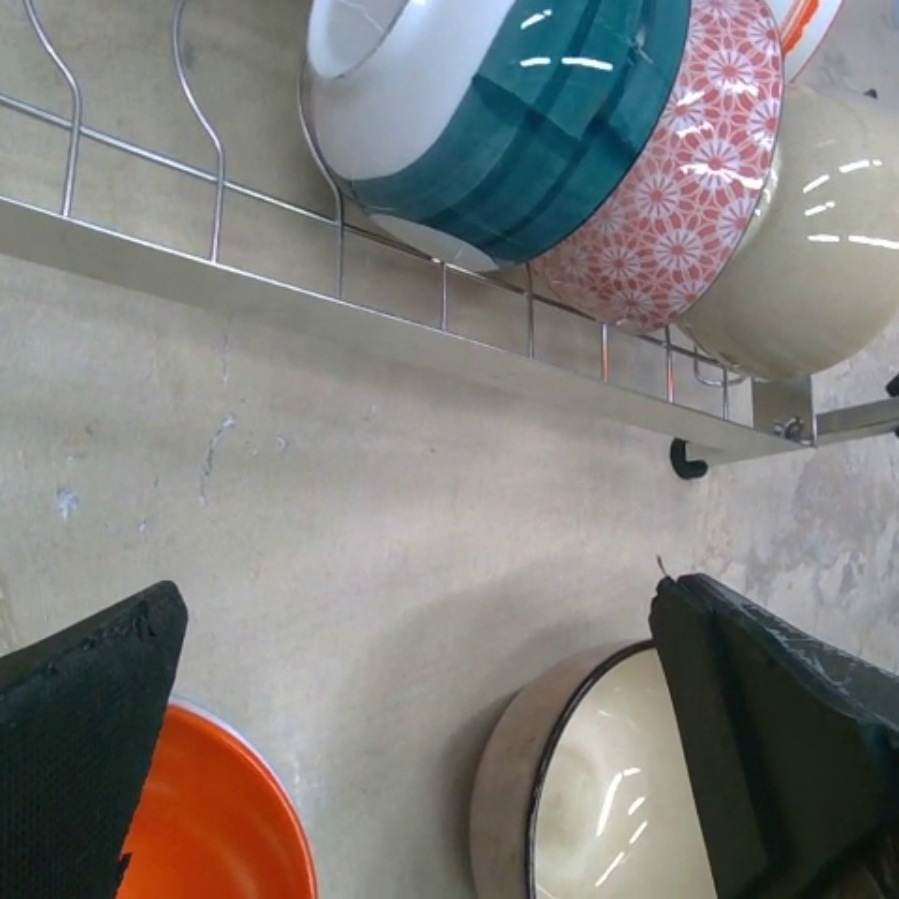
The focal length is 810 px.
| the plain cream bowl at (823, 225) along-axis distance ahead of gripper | 15.8 centimeters |
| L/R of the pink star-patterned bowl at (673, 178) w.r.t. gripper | Right |
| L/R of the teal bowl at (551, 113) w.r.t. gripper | Right |
